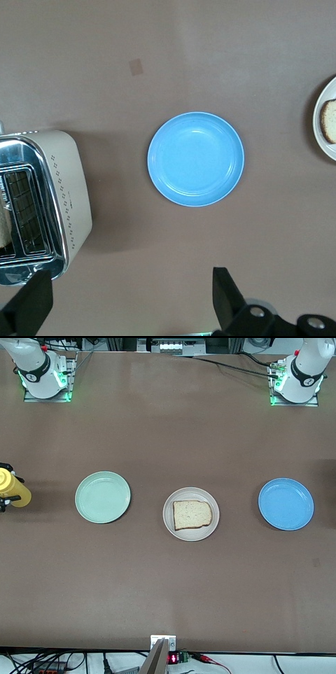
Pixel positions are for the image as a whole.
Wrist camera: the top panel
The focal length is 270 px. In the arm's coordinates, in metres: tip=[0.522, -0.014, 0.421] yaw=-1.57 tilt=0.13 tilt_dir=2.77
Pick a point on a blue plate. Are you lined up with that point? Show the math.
Blue plate: at (196, 159)
Spot straight below the gripper: (156, 158)
Error right in the image ≈ 0.085 m
Error up in the image ≈ -0.004 m
Image right, in the arm's axes = (cos(yaw), sin(yaw)) = (cos(-1.57), sin(-1.57)) = (0.001, -1.000)
Image up, in the arm's axes = (-sin(yaw), cos(yaw)) = (1.000, 0.001)
Move = error right * image right + error up * image up = 0.085 * (0.001, -1.000) + (-0.004) * (1.000, 0.001) = (-0.004, -0.085) m
Target = tip + move = (0.522, -0.014) + (-0.004, -0.085) = (0.518, -0.099) m
Length of the move = sqrt((-0.004)^2 + (-0.085)^2) = 0.085 m
Lined up (within 0.02 m)? 0.085 >= 0.02, so no
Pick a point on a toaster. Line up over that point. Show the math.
Toaster: at (68, 189)
Spot straight below the gripper: (156, 158)
Error right in the image ≈ -0.152 m
Error up in the image ≈ -0.036 m
Image right, in the arm's axes = (cos(yaw), sin(yaw)) = (cos(-1.57), sin(-1.57)) = (0.001, -1.000)
Image up, in the arm's axes = (-sin(yaw), cos(yaw)) = (1.000, 0.001)
Move = error right * image right + error up * image up = -0.152 * (0.001, -1.000) + (-0.036) * (1.000, 0.001) = (-0.036, 0.152) m
Target = tip + move = (0.522, -0.014) + (-0.036, 0.152) = (0.486, 0.138) m
Length of the move = sqrt((-0.036)^2 + 0.152^2) = 0.156 m
Lined up already (within 0.02 m)? 0.156 >= 0.02, so no
